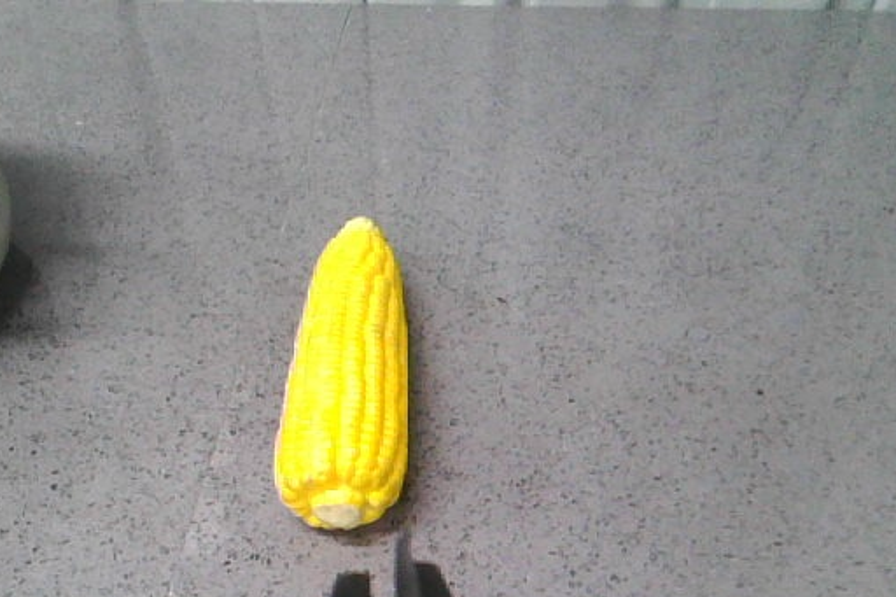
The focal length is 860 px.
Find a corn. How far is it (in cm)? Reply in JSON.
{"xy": [342, 429], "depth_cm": 32.0}
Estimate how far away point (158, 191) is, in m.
0.514
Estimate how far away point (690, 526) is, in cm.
34.0
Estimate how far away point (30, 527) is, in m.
0.347
